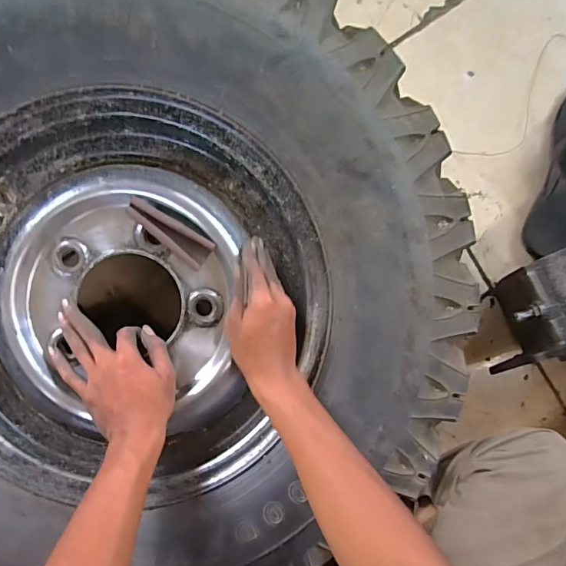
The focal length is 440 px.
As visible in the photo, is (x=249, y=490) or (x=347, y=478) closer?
(x=347, y=478)

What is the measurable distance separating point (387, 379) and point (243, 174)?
0.284m

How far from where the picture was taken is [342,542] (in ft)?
1.146

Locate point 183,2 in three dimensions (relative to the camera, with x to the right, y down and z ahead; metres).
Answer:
(-0.096, -0.260, 0.456)

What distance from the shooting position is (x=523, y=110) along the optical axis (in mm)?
737

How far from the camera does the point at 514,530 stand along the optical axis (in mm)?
427

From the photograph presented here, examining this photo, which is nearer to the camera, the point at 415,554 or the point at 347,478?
the point at 415,554

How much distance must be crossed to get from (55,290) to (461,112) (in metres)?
0.637

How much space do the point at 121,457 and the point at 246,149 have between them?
13.55 inches

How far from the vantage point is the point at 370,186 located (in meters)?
0.482

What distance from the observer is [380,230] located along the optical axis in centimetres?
48.1

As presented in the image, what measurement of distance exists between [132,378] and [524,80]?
0.717 meters

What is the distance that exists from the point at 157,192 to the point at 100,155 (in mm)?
91

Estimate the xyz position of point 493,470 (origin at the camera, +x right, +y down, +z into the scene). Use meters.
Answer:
(0.229, 0.206, 0.467)

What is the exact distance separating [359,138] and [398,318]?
0.624 ft

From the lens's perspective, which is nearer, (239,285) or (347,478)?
(347,478)

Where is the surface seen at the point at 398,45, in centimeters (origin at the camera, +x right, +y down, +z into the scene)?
(16.7, -34.2, 72.4)

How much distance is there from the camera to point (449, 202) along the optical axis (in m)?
0.513

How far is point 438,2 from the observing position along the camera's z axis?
2.383 feet

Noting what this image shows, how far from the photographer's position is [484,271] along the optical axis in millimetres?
729

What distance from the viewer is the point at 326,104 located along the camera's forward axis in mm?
478

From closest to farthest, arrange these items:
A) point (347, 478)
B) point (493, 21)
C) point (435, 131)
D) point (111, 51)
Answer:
point (347, 478) → point (111, 51) → point (435, 131) → point (493, 21)

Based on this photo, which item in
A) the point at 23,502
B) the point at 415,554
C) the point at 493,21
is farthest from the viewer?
the point at 493,21
